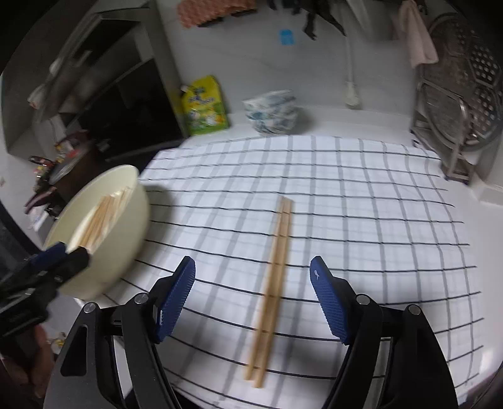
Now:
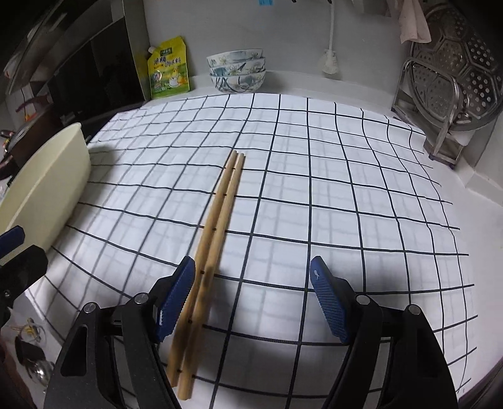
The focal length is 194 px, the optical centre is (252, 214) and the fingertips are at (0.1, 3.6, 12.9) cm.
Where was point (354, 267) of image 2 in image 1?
[378, 286]
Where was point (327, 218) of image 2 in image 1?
[359, 250]
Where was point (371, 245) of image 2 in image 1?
[391, 268]
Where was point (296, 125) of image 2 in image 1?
[330, 166]
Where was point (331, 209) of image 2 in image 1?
[361, 242]
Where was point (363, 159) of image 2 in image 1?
[386, 194]
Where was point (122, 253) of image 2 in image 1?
[200, 284]
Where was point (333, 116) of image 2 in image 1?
[360, 153]
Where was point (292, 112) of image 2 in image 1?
[325, 153]
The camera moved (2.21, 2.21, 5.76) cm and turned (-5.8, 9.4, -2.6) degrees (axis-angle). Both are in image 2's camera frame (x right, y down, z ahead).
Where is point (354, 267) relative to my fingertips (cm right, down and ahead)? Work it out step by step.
In image 1: (378, 286)
Lens distortion: too large to triangulate
Estimated depth ~ 13.1 cm
Right of the camera ~ 7.9 cm
Down from the camera ~ 4.1 cm
From the fingertips = (right, down, depth) - fingertips = (7.9, 4.1, 13.1) - (0.1, 3.6, 12.9) = (7.8, 0.5, 0.2) cm
Between the fingers? no
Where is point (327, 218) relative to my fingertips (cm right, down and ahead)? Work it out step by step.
In image 1: (359, 250)
Lens distortion: too large to triangulate
Estimated depth ~ 16.0 cm
Right of the camera ~ 6.5 cm
Down from the camera ~ 0.4 cm
From the fingertips = (right, down, depth) - fingertips = (6.5, 0.4, 16.0) - (0.1, 3.6, 12.9) = (6.4, -3.2, 3.1) cm
Between the fingers? no
